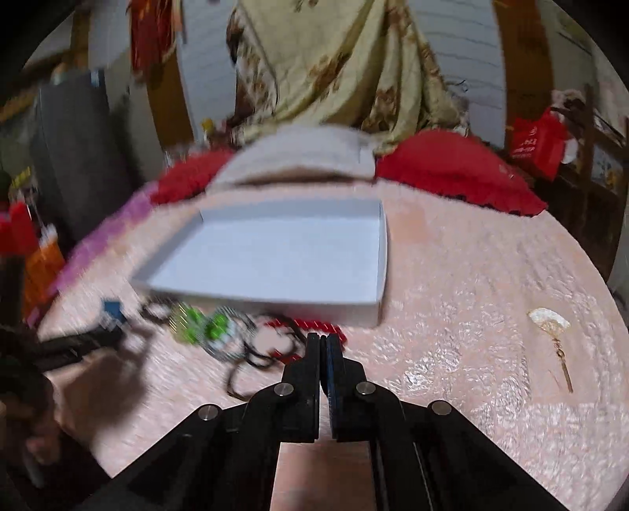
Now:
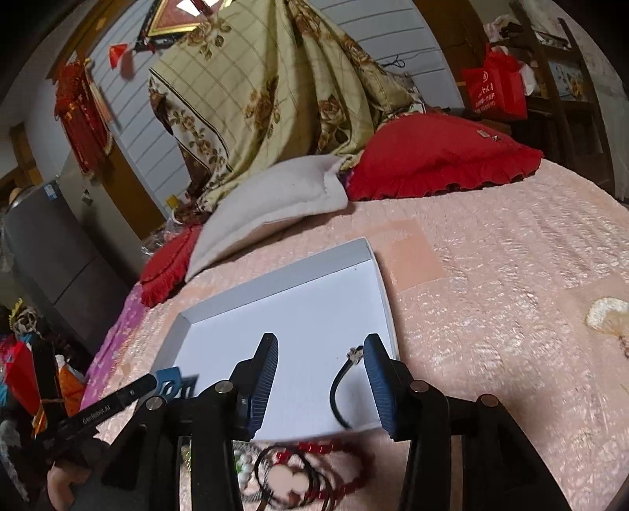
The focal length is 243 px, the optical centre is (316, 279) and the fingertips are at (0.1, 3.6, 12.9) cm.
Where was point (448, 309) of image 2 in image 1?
[427, 265]
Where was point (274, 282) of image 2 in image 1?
[293, 208]
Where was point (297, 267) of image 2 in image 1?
[317, 203]
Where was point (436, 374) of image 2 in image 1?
[407, 299]
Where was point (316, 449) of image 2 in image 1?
[307, 325]
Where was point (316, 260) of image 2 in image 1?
[335, 203]
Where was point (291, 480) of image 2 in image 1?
[276, 340]
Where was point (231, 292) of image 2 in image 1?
[250, 207]
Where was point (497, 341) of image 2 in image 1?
[456, 296]
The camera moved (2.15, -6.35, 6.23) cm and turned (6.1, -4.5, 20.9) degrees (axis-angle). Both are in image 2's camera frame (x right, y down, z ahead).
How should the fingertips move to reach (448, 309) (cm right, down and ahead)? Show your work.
Same point in image 1: (427, 265)
Lens distortion: too large to triangulate
Estimated depth ≈ 18.7 cm
Right of the camera ≈ 11.4 cm
Down from the camera ≈ 2.6 cm
From the fingertips = (right, down, depth) − fingertips = (11.4, 2.6, 18.7) − (0.1, 3.6, 12.9) = (11.3, -1.0, 5.8) cm
Is that point where the fingertips would close? no
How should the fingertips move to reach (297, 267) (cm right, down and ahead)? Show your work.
Same point in image 1: (317, 203)
Lens distortion: too large to triangulate
Estimated depth ≈ 30.7 cm
Right of the camera = (x − centre x) × depth ÷ focal length = (297 − 316) × 30.7 ÷ 243 = -2.4 cm
Down from the camera = (y − centre y) × depth ÷ focal length = (267 − 279) × 30.7 ÷ 243 = -1.5 cm
From the fingertips = (right, down, depth) − fingertips = (-2.4, -1.5, 30.7) − (0.1, 3.6, 12.9) = (-2.5, -5.1, 17.8) cm
Is that point where the fingertips would close? no
